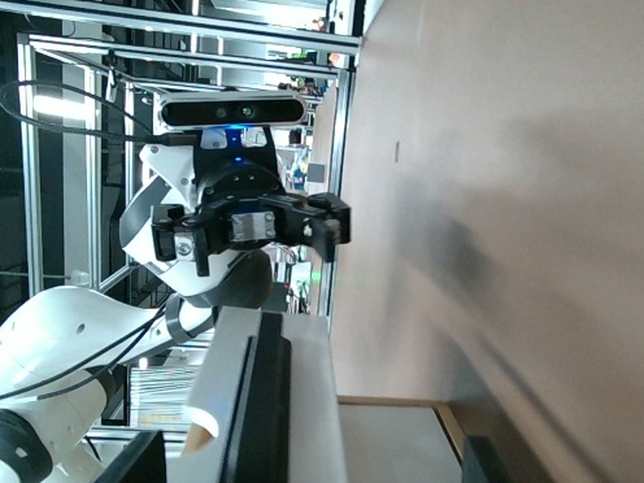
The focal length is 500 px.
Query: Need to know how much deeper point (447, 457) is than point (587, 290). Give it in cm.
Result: 10 cm
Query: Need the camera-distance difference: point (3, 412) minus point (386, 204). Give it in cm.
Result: -14 cm
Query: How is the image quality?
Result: Somewhat grainy and soft, with uneven lighting
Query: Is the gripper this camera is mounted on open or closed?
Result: It looks open, with its dark fingers spread apart at the bottom edge of the picture.
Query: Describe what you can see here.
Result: A white robot arm with a black gripper and a camera on its wrist is seen sideways beside a plain pale brown surface, with a metal frame and a cluttered room behind it.
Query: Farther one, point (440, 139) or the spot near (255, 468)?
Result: point (440, 139)
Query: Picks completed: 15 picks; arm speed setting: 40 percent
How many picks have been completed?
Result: 15 picks
